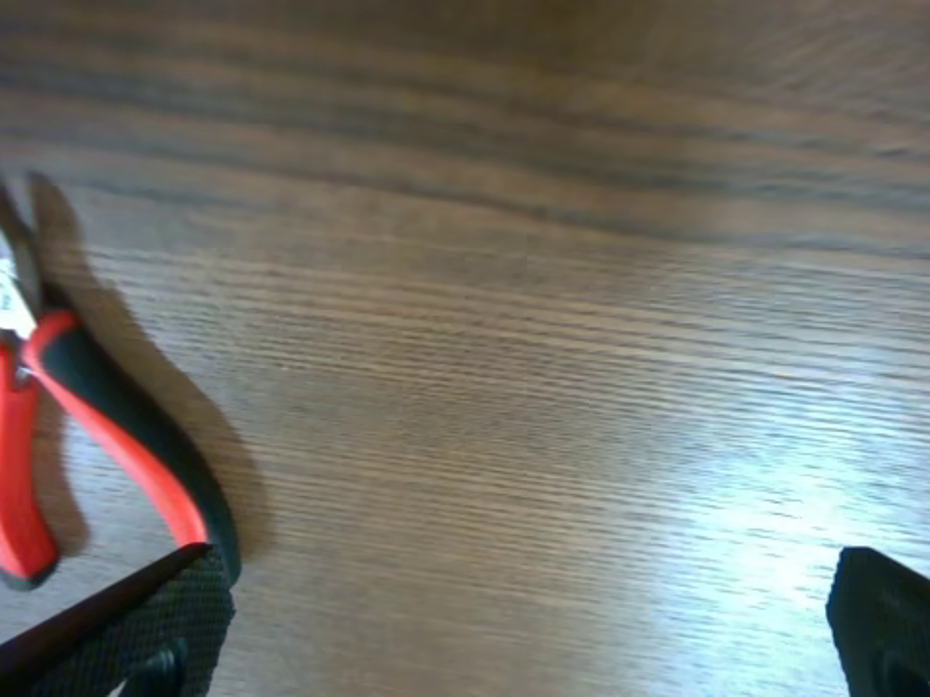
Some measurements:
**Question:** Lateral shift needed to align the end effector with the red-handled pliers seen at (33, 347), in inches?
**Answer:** I need to move sideways to line up with the red-handled pliers seen at (33, 347), and the move is 4.4 in left.

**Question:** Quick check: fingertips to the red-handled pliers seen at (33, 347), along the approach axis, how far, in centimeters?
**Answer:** In the gripper's forward direction, the gap from the tips to the red-handled pliers seen at (33, 347) measures 5.5 cm.

